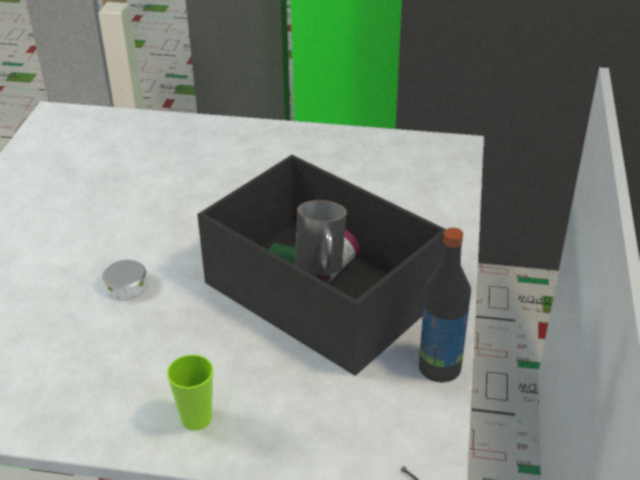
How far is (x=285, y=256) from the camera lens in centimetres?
185.0

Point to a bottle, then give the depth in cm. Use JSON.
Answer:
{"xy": [445, 314], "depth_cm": 152.7}

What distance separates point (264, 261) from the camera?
1.656m

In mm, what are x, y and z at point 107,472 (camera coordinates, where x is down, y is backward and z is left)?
(371, -1499, 339)

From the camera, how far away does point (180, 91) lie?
4.015m

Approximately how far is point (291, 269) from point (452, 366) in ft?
1.056

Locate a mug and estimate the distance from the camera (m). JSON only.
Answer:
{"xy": [320, 237], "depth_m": 1.660}

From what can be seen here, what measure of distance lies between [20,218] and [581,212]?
1.252m

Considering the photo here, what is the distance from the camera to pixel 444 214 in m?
2.003

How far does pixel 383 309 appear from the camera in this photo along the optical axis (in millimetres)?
1618

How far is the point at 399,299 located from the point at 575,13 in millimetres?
1252

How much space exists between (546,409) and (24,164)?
1.446m

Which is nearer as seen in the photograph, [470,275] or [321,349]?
[321,349]

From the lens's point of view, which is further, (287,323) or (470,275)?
(470,275)

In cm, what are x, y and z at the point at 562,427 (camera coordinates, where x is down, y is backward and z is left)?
(42.8, -214.1, -55.3)

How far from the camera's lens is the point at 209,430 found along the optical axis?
5.086 ft

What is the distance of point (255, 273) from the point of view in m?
1.696

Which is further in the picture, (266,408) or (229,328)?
(229,328)

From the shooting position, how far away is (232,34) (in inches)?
130.51
